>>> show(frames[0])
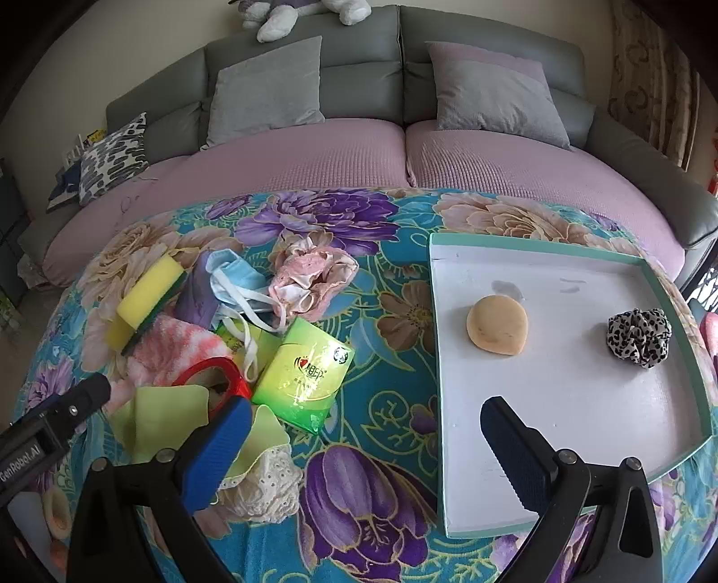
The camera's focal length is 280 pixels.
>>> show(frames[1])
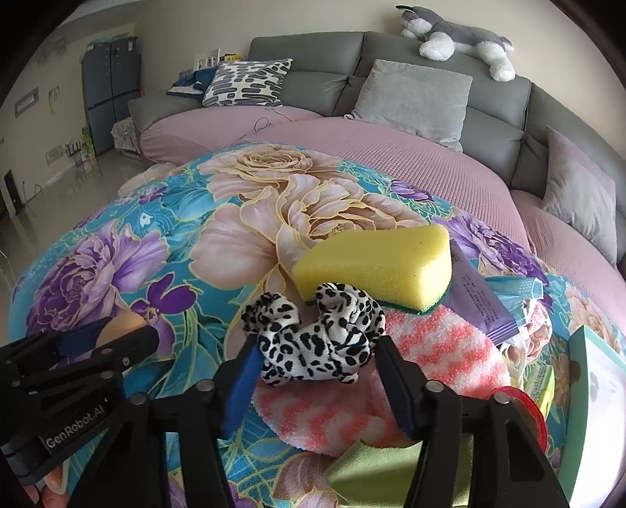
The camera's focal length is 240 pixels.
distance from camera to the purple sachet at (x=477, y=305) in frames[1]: 13.0 centimetres.
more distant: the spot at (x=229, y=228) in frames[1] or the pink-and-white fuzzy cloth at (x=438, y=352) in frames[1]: The spot at (x=229, y=228) in frames[1].
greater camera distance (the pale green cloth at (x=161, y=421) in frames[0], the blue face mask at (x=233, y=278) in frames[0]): The blue face mask.
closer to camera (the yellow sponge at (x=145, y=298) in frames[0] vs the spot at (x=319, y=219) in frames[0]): The yellow sponge at (x=145, y=298) in frames[0].
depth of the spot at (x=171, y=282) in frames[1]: 17.4 centimetres.
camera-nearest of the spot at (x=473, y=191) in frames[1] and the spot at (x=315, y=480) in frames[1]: The spot at (x=315, y=480) in frames[1].
